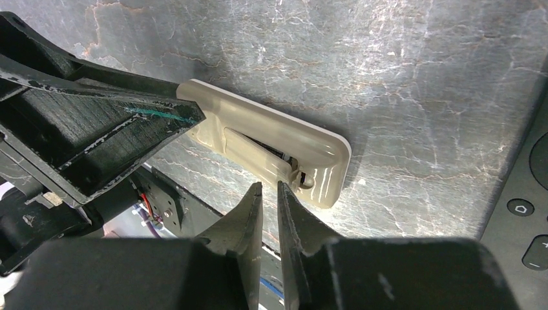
I'm aiming for the remote control near <514, 238>: left or right from here? Reply in plain English.
=> Right.
